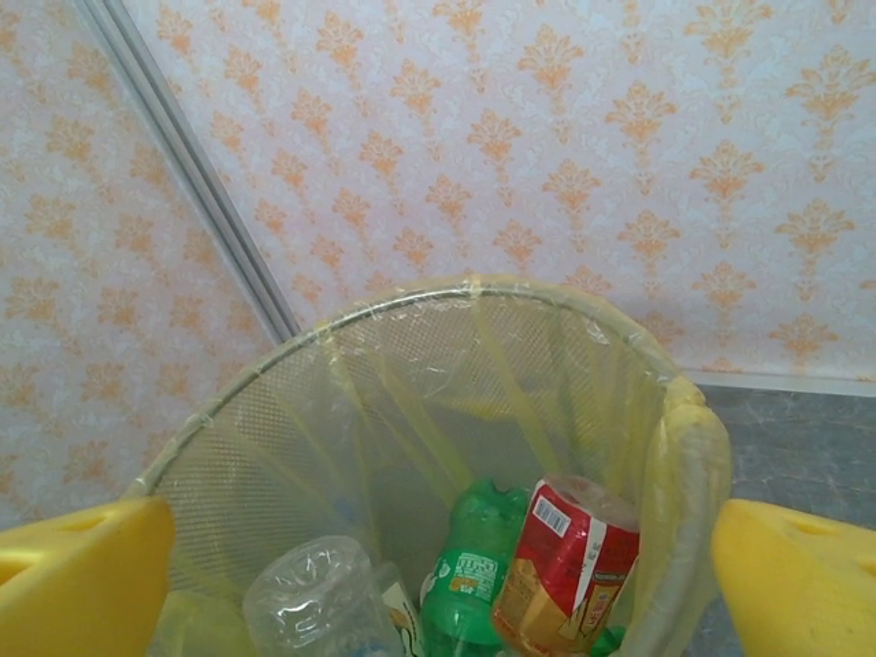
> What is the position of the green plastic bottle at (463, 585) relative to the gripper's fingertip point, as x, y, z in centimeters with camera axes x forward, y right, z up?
24.8, 1.2, -13.2
